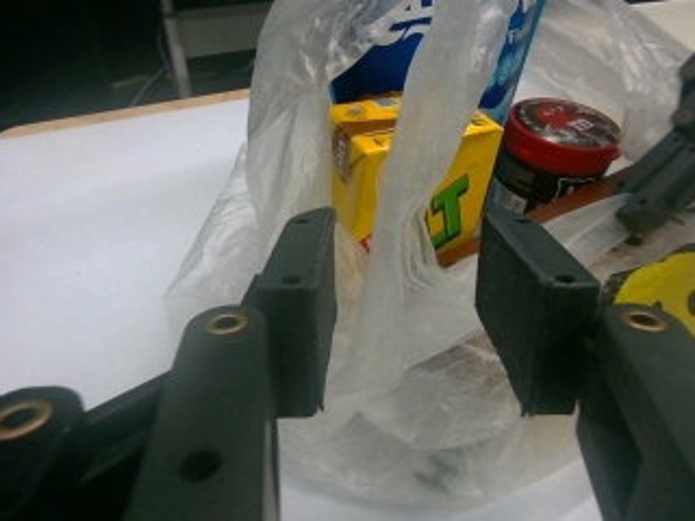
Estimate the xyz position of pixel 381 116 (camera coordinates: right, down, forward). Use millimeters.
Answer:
(14, -57, 185)

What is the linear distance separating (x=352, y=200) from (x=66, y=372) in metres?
0.155

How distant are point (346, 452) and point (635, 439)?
14.7 centimetres

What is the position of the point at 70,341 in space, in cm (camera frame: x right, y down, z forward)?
(-13.3, 3.9, 23.6)

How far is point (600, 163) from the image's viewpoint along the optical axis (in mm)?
248

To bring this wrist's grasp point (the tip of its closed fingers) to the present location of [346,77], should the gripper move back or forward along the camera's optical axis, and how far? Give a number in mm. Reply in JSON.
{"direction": "forward", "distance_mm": 97}

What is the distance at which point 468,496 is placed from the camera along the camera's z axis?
18.2cm

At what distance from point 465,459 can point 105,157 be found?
0.325m

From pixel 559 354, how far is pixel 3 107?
2072mm

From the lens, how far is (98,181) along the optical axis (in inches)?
13.24

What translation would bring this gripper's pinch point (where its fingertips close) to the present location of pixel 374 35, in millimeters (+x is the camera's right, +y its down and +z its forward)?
(-1, -85, 80)

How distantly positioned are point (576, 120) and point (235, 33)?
62.02 inches

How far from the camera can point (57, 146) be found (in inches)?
14.47

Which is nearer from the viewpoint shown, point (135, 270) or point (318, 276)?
point (318, 276)

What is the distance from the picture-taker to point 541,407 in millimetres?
83

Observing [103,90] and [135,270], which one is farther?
[103,90]

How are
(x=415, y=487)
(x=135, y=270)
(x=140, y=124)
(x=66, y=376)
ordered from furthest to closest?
1. (x=140, y=124)
2. (x=135, y=270)
3. (x=66, y=376)
4. (x=415, y=487)

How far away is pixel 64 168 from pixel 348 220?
260mm

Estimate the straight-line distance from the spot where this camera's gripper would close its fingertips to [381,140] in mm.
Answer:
77

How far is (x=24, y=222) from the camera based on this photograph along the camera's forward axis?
30.2 cm

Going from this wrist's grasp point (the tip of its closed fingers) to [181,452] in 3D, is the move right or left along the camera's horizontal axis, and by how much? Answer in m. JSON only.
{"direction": "left", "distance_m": 0.030}

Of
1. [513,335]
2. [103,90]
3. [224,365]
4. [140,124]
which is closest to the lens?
[224,365]

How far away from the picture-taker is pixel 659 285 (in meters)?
0.190

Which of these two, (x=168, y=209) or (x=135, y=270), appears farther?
(x=168, y=209)

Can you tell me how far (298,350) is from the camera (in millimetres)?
83

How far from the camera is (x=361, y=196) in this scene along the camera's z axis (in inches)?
7.05

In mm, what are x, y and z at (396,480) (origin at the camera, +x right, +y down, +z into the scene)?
(20, 88, 186)
